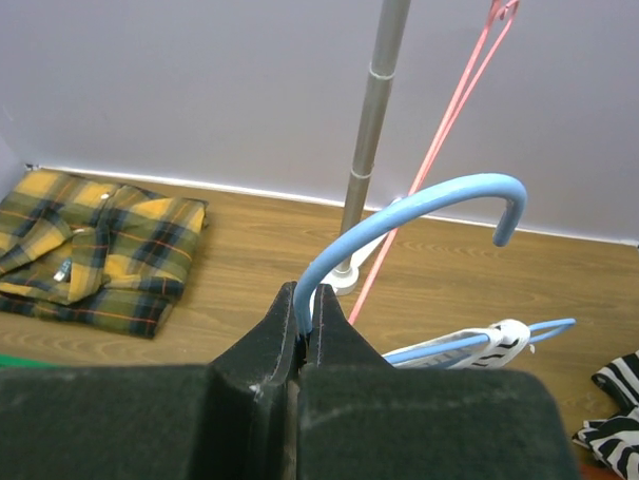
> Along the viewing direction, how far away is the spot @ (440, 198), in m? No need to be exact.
0.08
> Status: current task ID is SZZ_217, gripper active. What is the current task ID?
The current task ID is SZZ_217.
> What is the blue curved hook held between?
The blue hook is held between the dark jaws of the gripper.
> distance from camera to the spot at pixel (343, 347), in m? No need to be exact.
0.09
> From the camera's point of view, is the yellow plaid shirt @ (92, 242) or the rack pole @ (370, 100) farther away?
yellow plaid shirt
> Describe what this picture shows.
A dark gripper holds a blue hanger above a wood-grain surface, with a folded plaid garment on the left, a metal pole and a pink hanger in the middle, and zebra-striped fabric on the right.
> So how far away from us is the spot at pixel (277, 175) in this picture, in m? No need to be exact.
0.73
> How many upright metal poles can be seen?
There is one upright metal pole.
